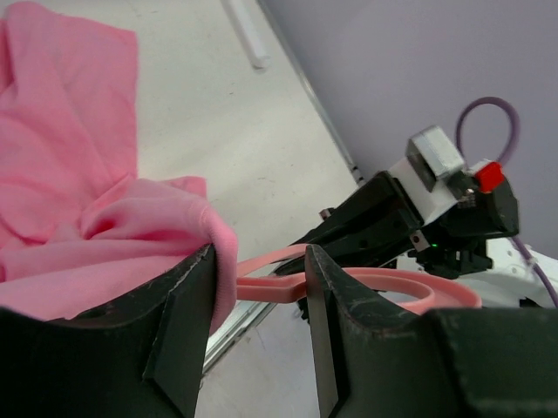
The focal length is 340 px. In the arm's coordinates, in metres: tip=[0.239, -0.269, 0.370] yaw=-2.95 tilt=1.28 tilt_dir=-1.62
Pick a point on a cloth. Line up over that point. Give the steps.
Cloth: pixel (84, 183)
Spot straight below the gripper: (90, 294)
Offset right in the image ≈ -0.030 m
Offset up in the image ≈ 0.132 m
Image right, in the arm's axes = (cos(yaw), sin(yaw)) = (cos(-2.95), sin(-2.95)) = (-0.982, -0.190)
Image up, in the arm's axes = (-sin(yaw), cos(yaw)) = (0.190, -0.982)
Move = offset right × image right + offset up × image up = -0.030 × (-0.982, -0.190) + 0.132 × (0.190, -0.982) = (0.055, -0.124) m
Goal = tip + move = (0.239, -0.269) + (0.055, -0.124) = (0.294, -0.393) m
Distance to move = √(0.055² + (-0.124)²) = 0.136 m
Already lined up (within 0.02 m)? 0.136 ≥ 0.02, so no
